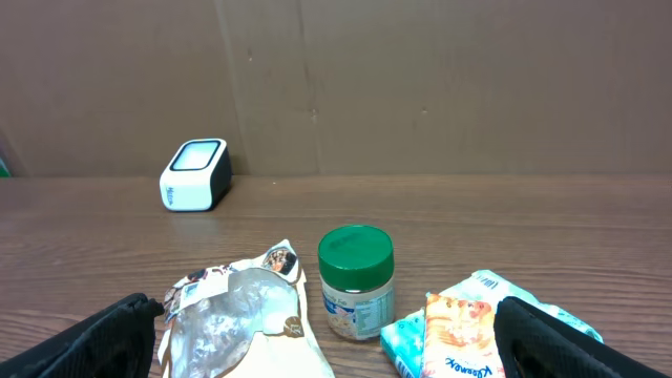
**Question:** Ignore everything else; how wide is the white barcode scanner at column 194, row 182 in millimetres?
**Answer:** 116

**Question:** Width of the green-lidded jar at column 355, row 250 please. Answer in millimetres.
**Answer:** 60

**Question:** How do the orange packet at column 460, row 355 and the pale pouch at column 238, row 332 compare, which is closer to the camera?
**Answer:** orange packet

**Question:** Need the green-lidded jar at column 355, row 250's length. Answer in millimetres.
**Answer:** 101

